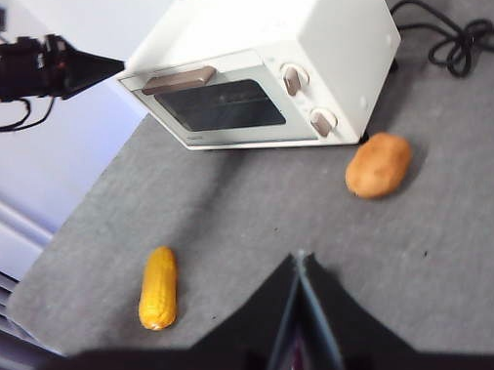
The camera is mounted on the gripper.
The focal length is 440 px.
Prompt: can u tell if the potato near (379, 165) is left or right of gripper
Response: Going by the photo, right.

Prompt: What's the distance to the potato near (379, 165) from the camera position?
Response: That's 50.6 centimeters.

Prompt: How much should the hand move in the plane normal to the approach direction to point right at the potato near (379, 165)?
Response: It's 8.8 centimeters right and 9.6 centimeters down.

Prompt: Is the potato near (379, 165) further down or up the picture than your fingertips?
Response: In the picture, the potato near (379, 165) appears further up.

